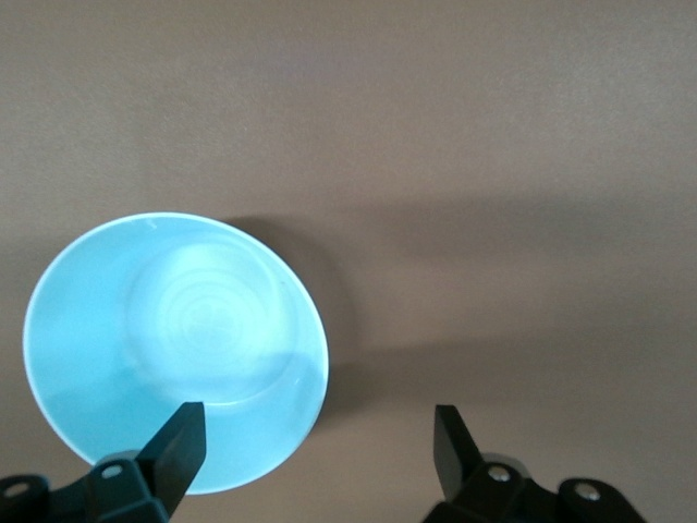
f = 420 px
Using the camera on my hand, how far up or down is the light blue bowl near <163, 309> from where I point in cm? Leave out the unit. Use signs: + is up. 3.3
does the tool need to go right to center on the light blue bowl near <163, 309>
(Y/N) N.
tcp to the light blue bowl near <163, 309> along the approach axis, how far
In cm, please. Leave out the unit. 4.2
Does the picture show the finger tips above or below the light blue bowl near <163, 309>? Below.
